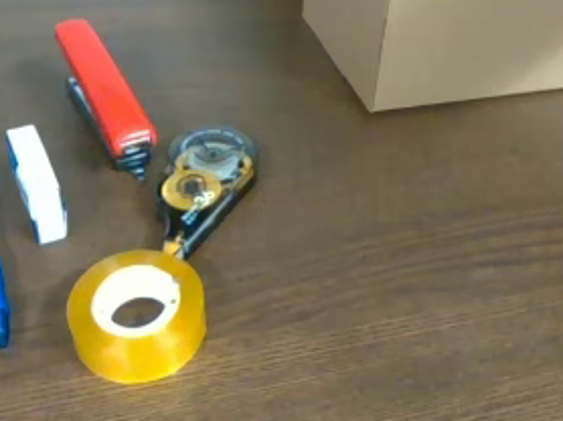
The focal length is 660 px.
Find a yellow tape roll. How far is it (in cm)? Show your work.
Position in the image: (130, 353)
Edge pixels: (69, 321), (203, 312)
Size in pixels = sqrt((203 - 69)^2 + (321 - 312)^2) = 134 px
Real size ≈ 5.1 cm
Distance = focal length * real size / size in pixels = 660 * 5.1 / 134 = 25.1 cm
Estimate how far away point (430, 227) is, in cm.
33.9
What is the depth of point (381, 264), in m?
0.318
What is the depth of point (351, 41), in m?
0.409
